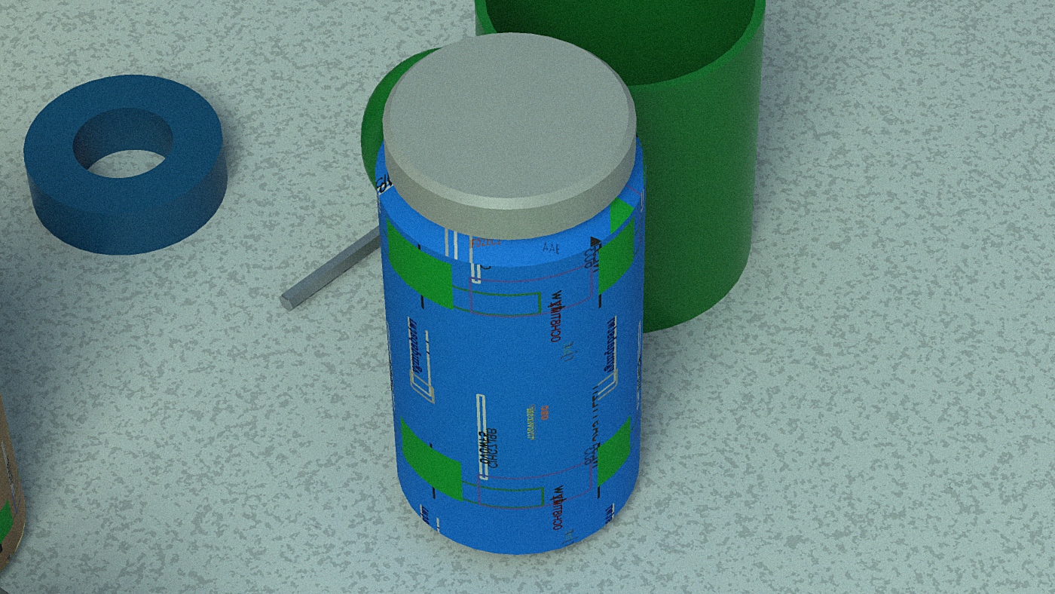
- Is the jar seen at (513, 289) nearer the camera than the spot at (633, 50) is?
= yes
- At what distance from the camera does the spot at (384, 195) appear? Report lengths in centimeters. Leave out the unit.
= 75.7
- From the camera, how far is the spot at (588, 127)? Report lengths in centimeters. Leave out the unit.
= 74.6
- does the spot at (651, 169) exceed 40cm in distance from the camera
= yes
